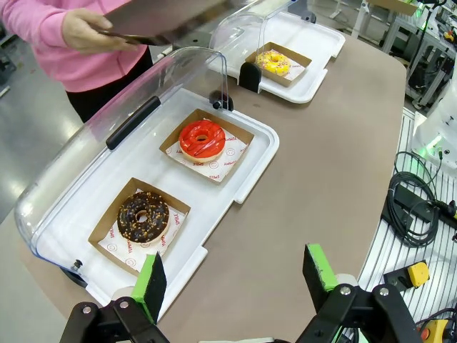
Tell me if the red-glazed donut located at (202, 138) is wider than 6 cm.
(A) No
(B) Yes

B

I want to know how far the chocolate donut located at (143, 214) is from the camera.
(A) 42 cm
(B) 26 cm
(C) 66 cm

A

